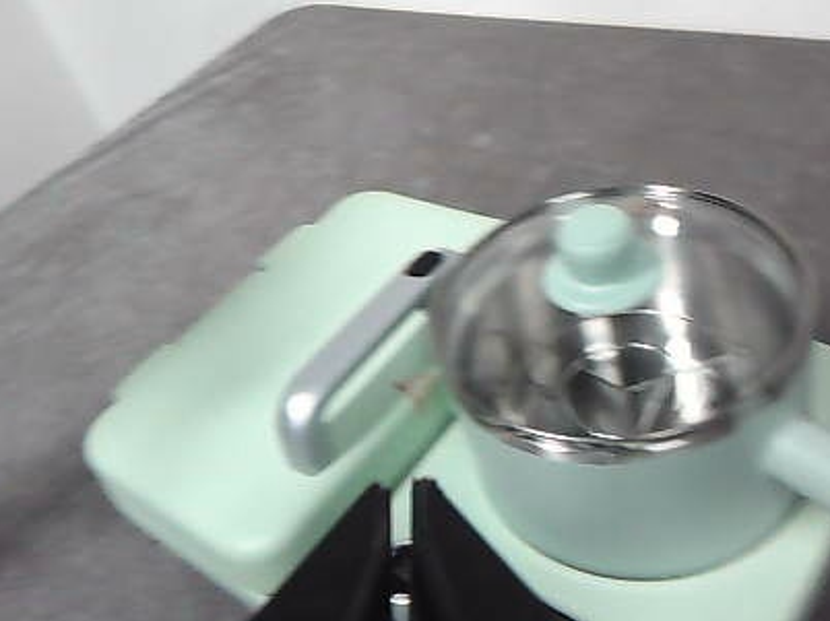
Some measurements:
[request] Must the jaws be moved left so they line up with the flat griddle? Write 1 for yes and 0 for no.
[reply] 1
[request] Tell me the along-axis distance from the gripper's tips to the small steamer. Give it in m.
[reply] 0.19 meters more.
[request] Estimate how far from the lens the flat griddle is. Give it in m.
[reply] Close to 0.49 meters.
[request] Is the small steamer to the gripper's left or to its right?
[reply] Hmm, right.
